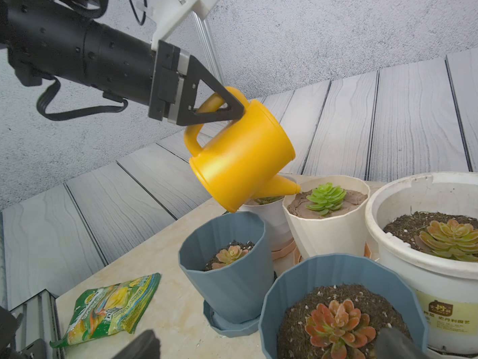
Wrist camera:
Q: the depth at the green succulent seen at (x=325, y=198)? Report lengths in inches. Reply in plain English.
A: It's roughly 13.3 in from the lens.
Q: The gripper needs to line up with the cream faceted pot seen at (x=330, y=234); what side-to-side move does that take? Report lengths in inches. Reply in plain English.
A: About 3.1 in right.
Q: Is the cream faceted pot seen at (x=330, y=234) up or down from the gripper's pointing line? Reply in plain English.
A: Go down.
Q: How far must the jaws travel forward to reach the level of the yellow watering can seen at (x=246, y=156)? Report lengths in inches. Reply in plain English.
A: Around 8.2 in forward.
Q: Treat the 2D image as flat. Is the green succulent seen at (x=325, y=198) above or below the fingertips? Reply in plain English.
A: The green succulent seen at (x=325, y=198) appears above the fingertips in the 2D image.
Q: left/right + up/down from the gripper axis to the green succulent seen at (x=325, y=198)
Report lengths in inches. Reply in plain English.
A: Move the gripper 3.1 in right and 2.2 in down.
